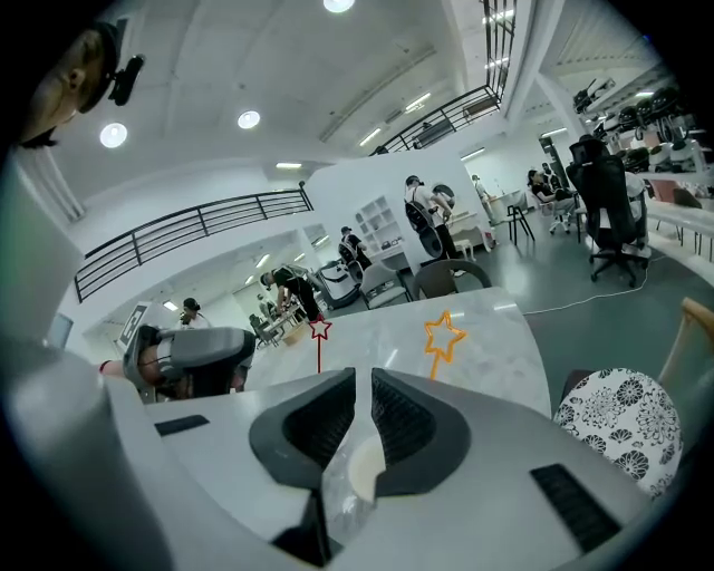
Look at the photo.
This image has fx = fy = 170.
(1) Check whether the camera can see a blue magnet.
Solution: no
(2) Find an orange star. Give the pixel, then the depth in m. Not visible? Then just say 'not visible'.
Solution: x=445, y=334, 0.39 m
